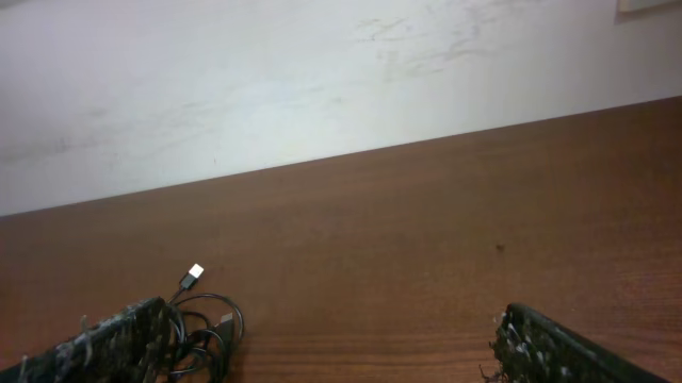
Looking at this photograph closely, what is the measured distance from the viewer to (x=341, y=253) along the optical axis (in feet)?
1.295

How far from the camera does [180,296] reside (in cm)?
39.5

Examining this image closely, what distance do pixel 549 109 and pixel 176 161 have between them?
68.3 centimetres

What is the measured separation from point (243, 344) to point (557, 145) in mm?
482

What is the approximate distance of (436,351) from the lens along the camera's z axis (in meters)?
0.265

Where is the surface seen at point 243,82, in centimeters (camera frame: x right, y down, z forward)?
(-16.2, -18.6, 59.3)

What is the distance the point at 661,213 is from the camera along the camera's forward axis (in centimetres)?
33.2

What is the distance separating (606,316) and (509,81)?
1.324 ft

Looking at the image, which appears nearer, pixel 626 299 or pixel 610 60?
pixel 626 299

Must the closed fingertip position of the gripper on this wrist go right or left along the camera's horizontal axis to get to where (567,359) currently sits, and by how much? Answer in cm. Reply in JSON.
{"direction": "right", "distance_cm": 4.6}

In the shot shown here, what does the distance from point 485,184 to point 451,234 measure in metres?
0.111

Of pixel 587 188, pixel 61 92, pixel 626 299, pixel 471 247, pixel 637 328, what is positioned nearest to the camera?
pixel 637 328

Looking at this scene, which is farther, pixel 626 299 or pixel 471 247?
pixel 471 247

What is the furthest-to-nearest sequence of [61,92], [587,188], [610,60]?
[61,92] → [610,60] → [587,188]

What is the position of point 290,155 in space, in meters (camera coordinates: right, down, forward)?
(-0.090, -0.066, 0.654)

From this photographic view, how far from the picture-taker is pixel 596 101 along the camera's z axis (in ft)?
1.807

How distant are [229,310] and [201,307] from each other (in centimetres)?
3.5

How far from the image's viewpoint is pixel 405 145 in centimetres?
61.0

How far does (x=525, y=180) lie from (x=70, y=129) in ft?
2.644

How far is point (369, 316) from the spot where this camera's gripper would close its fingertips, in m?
0.230

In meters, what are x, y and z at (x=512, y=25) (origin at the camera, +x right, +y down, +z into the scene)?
(0.258, -0.246, 0.509)

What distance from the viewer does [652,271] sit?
28.0 centimetres

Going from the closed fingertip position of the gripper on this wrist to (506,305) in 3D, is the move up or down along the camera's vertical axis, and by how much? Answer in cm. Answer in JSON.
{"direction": "down", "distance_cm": 6.1}

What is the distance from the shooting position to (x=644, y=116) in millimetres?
502

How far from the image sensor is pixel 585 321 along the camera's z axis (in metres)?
0.257

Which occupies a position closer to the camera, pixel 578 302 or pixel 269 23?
pixel 578 302

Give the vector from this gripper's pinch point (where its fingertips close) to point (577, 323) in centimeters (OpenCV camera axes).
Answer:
(18.0, 6.5, 16.2)
